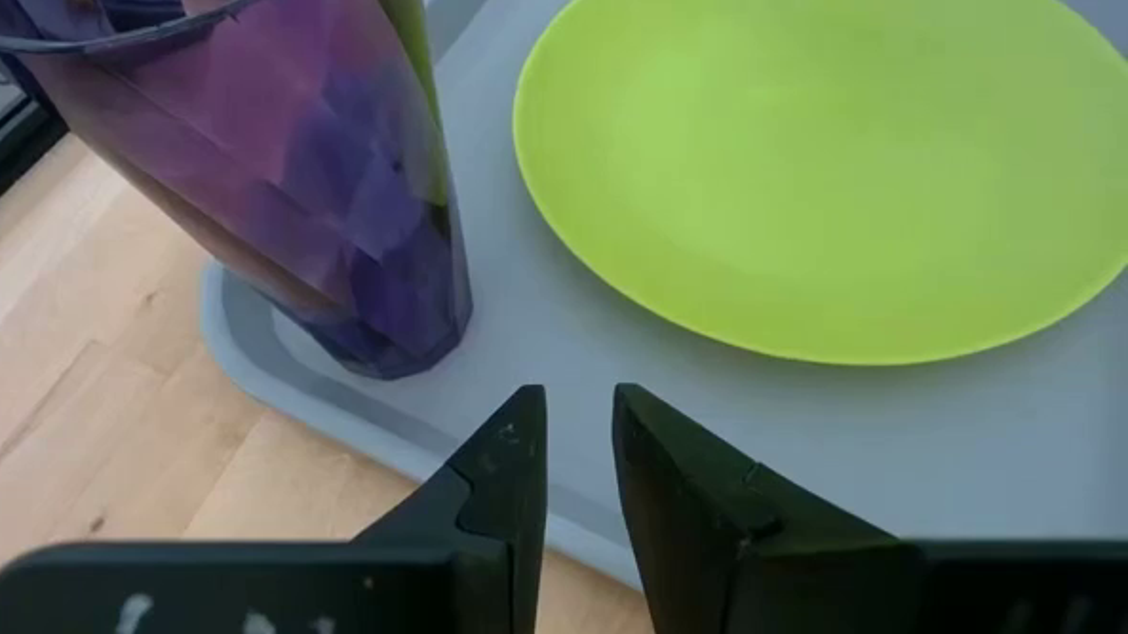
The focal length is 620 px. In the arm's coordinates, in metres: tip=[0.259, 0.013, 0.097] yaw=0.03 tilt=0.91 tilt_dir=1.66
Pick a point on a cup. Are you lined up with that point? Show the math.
Cup: pixel (291, 176)
Going straight down, the gripper lands at: (581, 538)
Offset right in the picture ≈ -0.059 m
Offset up in the picture ≈ 0.053 m
Picture right, in the arm's axes = (cos(yaw), sin(yaw)) = (cos(0.03), sin(0.03)) = (1.000, 0.030)
Picture up, in the arm's axes = (-sin(yaw), cos(yaw)) = (-0.030, 1.000)
Move = offset right * picture right + offset up * picture up = -0.059 * (1.000, 0.030) + 0.053 * (-0.030, 1.000) = (-0.061, 0.051) m
Goal = tip + move = (0.259, 0.013) + (-0.061, 0.051) = (0.198, 0.064) m
Distance to move = sqrt((-0.061)^2 + 0.051^2) = 0.080 m
Lined up (within 0.02 m)? 0.080 >= 0.02, so no
